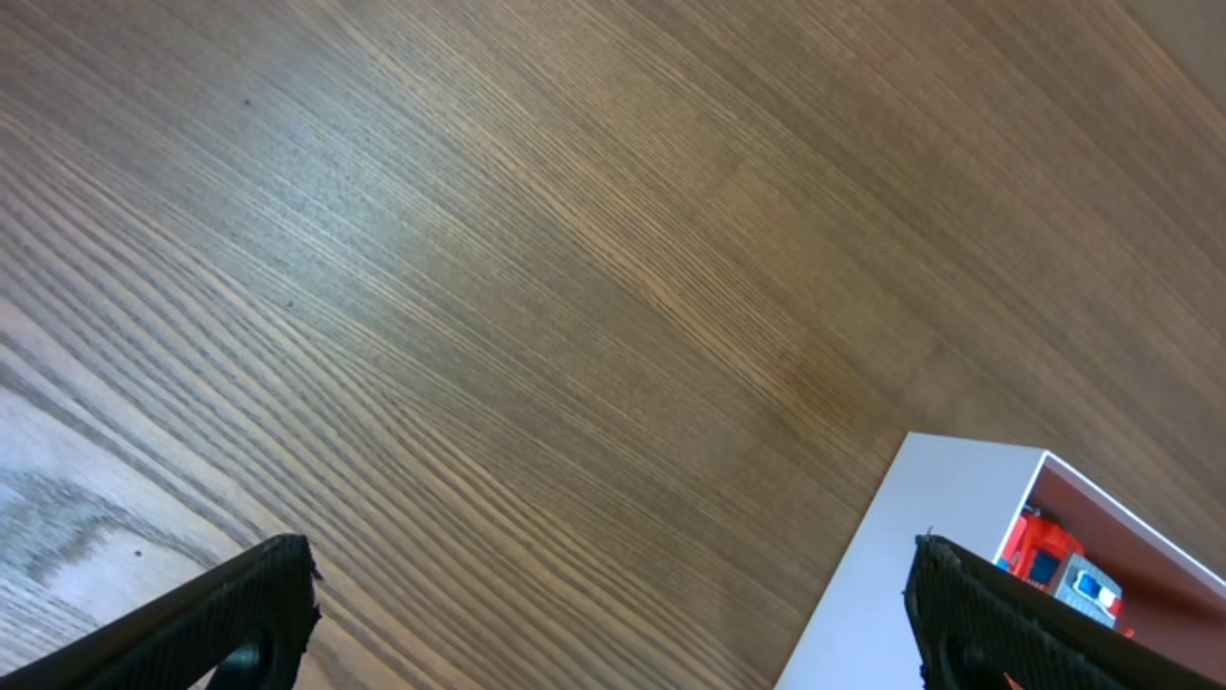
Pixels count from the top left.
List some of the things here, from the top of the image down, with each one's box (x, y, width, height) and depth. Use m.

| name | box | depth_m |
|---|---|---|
| white box | [776, 433, 450, 257] | 0.299 |
| red toy truck | [998, 506, 125, 121] | 0.306 |

